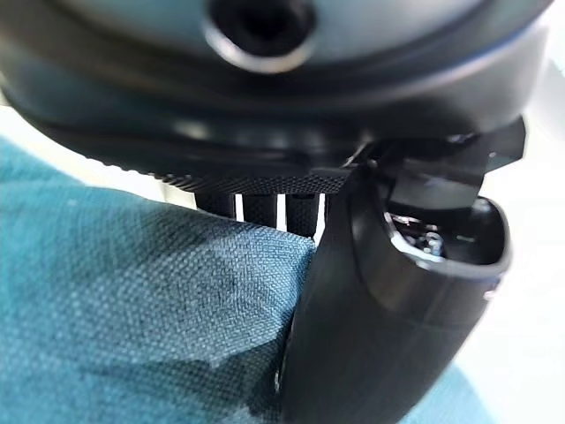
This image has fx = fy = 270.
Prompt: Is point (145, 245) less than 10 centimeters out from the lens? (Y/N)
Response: Y

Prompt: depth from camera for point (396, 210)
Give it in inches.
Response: 2.8 inches from the camera.

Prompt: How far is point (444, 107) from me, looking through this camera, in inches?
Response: Roughly 2.1 inches.

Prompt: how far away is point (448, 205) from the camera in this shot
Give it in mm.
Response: Looks like 70 millimeters.

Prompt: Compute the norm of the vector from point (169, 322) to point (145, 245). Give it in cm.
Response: 2.4 centimeters or so.

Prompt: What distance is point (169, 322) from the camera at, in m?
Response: 0.077 meters.

